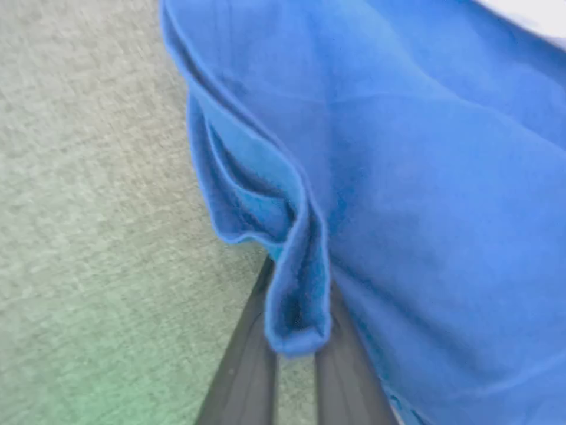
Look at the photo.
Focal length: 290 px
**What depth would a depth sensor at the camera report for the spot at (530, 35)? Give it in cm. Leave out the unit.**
11.2

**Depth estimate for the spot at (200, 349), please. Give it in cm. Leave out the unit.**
8.9

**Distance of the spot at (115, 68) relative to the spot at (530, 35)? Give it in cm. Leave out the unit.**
16.4

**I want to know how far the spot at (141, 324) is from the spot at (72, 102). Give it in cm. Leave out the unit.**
6.9

